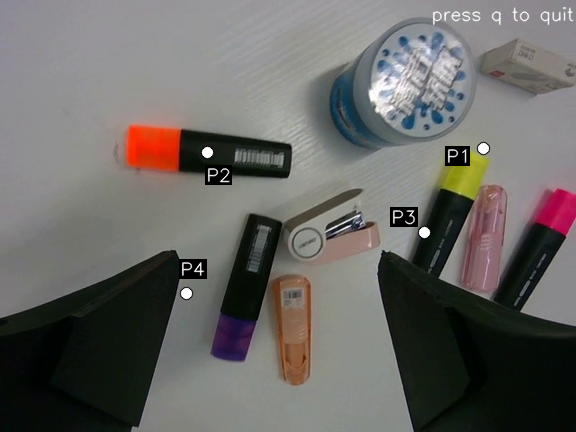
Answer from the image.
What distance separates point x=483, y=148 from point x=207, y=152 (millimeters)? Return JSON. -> {"answer_mm": 207}
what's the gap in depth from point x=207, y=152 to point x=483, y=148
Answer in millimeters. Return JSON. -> {"answer_mm": 46}
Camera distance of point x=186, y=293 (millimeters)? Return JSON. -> {"answer_mm": 250}
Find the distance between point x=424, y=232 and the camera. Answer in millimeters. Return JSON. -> {"answer_mm": 270}
